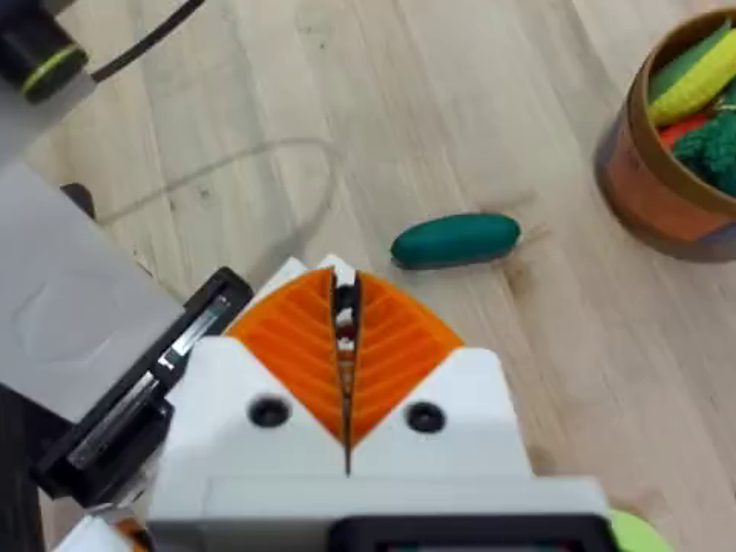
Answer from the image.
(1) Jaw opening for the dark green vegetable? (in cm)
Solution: Somewhere near 3.8 cm.
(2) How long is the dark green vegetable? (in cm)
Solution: It's 9.2 cm long.
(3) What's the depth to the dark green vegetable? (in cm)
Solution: That's 39.5 cm.
